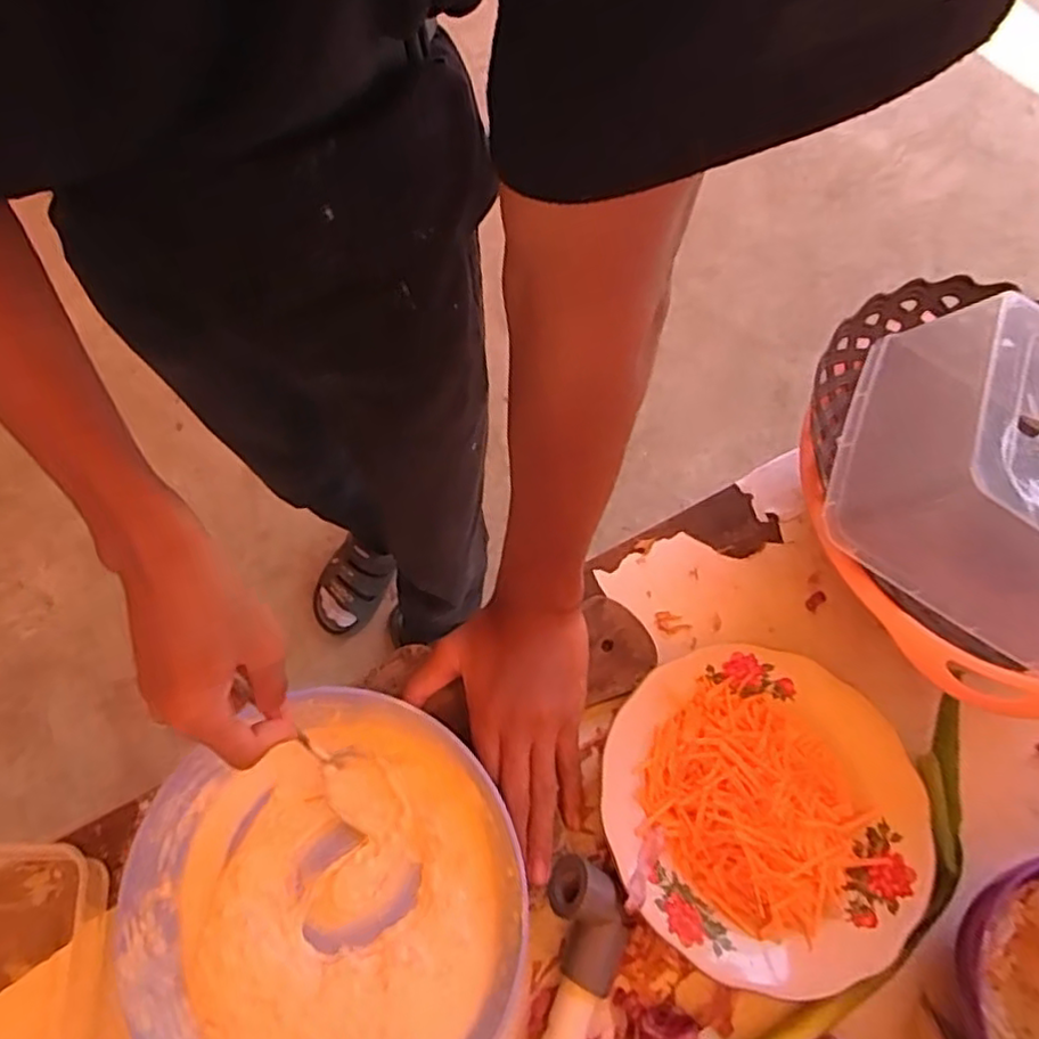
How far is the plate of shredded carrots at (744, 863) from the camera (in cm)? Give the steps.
Edge pixels: (771, 649), (773, 999)
Physical span ≈ 20.6 cm
Span in the image = √((773 − 771)² + (999 − 649)²) = 350 px
Focal length ≈ 720 px
Depth = focal length × physical span / span in the image = 720 × 20.6 / 350 = 42.4 cm
